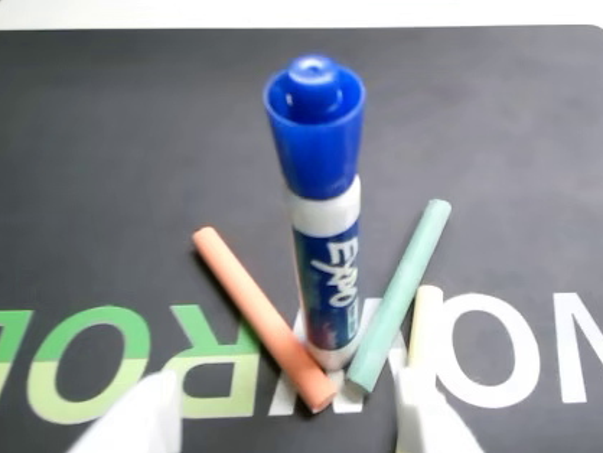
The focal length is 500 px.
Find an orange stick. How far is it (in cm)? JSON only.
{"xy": [315, 387], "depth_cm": 15.8}
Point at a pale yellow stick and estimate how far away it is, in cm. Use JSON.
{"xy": [427, 305], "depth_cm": 17.6}
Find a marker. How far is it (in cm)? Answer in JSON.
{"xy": [315, 100], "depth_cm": 8.6}
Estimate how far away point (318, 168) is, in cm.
9.4
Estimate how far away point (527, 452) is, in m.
0.154
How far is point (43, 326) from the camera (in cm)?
17.8
